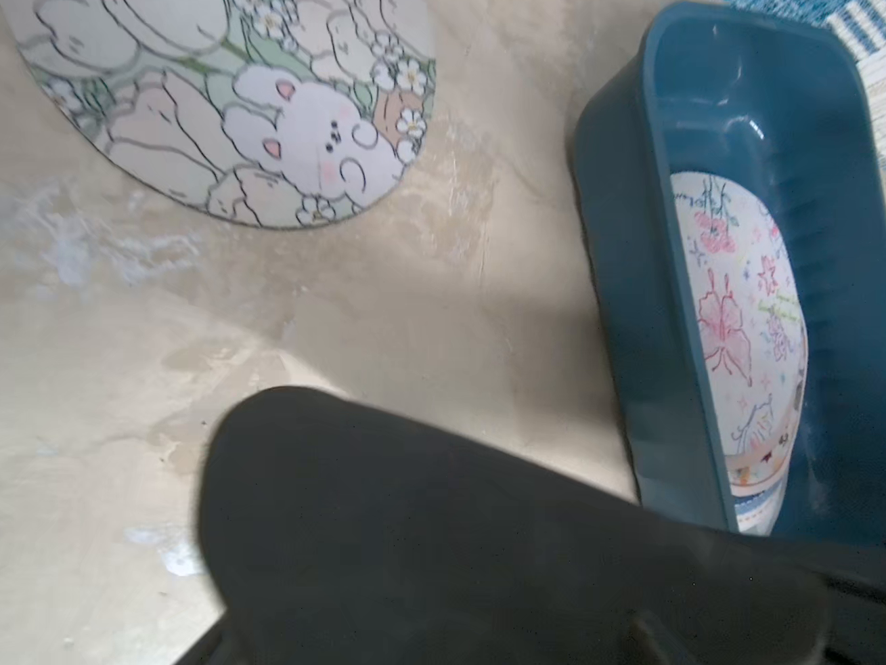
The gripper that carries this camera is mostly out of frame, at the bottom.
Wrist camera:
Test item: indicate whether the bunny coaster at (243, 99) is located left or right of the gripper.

left

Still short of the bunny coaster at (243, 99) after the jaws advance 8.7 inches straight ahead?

no

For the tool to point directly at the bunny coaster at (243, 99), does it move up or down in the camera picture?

up

